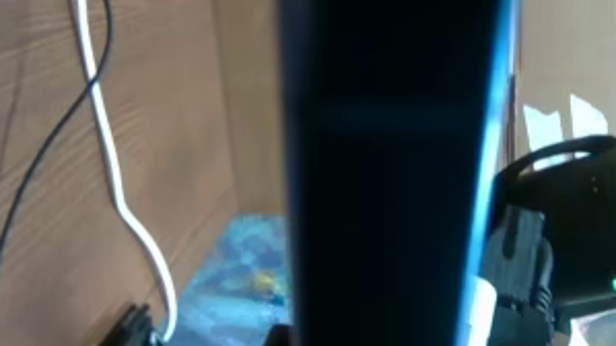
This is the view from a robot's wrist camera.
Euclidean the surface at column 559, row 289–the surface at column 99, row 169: 501 mm
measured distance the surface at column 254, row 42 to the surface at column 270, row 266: 377 mm
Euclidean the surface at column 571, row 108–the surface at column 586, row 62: 69 mm
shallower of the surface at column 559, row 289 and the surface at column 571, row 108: the surface at column 559, row 289
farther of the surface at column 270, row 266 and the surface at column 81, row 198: the surface at column 270, row 266
